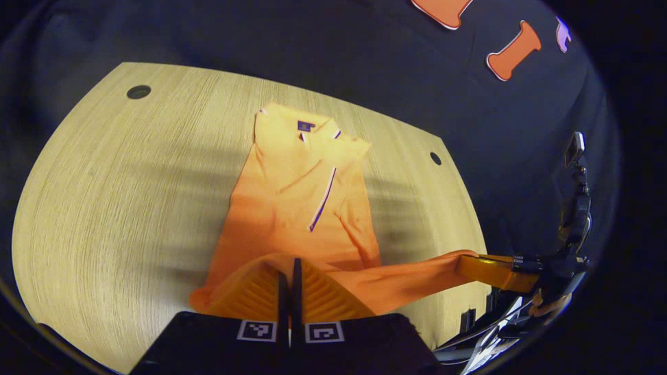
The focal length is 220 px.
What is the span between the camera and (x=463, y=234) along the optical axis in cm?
53.4

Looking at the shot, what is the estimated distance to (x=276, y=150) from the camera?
384 millimetres

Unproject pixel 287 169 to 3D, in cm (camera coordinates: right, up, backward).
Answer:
(-7.9, 3.5, -37.2)

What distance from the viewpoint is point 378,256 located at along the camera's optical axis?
1.160ft

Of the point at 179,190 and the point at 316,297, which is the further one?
the point at 179,190

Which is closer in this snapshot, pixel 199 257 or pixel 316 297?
pixel 316 297

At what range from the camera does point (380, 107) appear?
0.637 metres

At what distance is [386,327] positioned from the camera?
0.068 meters

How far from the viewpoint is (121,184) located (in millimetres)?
214

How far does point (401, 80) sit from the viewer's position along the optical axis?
519 mm

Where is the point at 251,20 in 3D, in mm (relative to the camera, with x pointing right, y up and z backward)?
(-149, 391, -301)

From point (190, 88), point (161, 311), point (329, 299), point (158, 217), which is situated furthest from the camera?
point (190, 88)

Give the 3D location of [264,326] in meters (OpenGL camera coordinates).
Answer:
(-0.023, -0.061, -0.065)

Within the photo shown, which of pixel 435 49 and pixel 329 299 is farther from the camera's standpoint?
pixel 435 49

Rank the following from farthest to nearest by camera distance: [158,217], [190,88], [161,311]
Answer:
[190,88] > [158,217] > [161,311]

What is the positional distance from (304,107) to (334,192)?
0.894 ft

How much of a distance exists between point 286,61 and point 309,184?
352mm

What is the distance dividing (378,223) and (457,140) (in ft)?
2.222

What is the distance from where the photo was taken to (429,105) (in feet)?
2.048

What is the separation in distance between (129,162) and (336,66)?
1.688 feet

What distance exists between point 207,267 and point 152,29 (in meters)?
0.578

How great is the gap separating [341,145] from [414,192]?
223 millimetres

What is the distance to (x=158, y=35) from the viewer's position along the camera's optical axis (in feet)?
0.848
